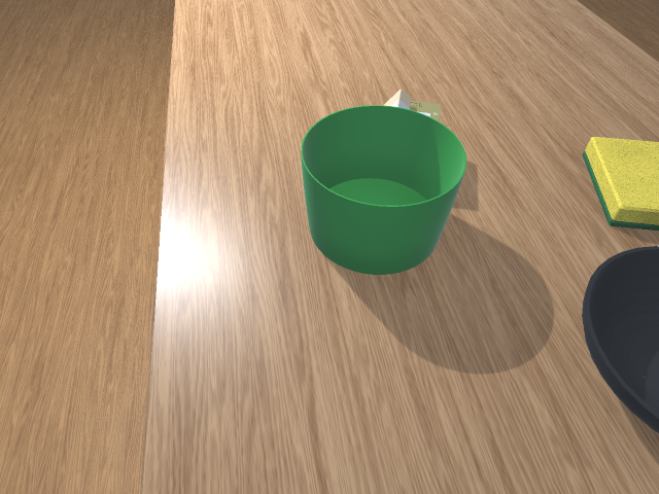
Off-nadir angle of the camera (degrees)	42
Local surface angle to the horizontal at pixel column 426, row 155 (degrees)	86
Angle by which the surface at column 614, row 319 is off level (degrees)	32
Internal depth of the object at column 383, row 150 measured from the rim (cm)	7.7
